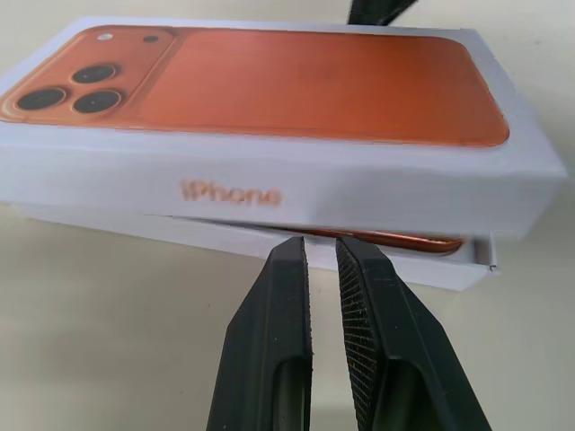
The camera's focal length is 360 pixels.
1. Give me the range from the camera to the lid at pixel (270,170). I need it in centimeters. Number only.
9.2
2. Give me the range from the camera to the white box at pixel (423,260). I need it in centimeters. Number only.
12.3
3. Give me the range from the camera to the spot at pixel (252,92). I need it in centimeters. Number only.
10.8
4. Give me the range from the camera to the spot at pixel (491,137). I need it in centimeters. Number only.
9.7
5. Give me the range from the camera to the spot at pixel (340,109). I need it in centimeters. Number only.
10.2
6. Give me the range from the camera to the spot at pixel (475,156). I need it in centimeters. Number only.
9.2
